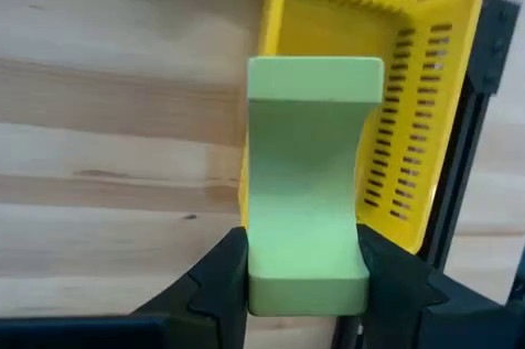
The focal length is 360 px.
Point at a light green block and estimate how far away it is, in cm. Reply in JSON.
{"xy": [315, 94], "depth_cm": 7.7}
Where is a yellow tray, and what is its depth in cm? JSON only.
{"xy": [404, 22], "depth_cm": 22.3}
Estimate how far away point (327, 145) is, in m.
0.09
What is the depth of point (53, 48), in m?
0.18
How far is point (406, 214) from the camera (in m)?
0.22
